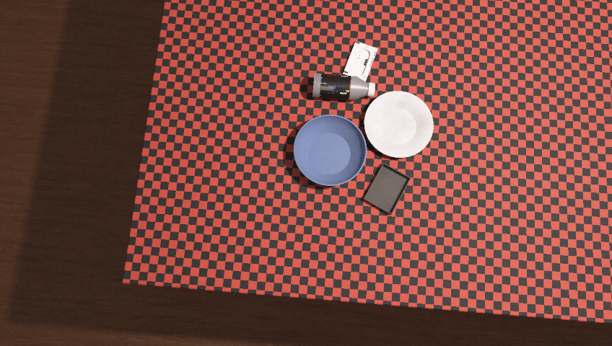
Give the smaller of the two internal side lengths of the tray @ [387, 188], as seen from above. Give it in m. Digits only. 0.063
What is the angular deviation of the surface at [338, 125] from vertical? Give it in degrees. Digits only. 43
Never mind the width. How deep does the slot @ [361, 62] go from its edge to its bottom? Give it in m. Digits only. 0.005
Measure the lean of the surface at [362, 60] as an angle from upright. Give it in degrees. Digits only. 89
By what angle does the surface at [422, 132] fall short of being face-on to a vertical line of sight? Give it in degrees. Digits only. 30
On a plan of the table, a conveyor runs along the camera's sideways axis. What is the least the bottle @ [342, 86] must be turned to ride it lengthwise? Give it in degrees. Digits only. 5
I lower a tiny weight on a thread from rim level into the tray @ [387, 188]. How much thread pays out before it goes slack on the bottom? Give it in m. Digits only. 0.012
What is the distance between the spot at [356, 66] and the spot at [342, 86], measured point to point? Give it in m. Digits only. 0.089
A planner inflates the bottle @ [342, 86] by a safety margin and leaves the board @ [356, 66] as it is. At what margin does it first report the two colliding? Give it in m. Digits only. 0.010
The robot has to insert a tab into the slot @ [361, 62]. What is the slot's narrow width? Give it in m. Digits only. 0.027
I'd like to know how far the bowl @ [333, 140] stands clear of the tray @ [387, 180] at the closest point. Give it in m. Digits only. 0.041
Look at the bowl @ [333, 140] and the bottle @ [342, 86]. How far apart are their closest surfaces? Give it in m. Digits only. 0.042
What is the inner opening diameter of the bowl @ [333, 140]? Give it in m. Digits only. 0.147
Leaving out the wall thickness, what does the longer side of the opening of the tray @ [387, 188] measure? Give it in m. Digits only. 0.086
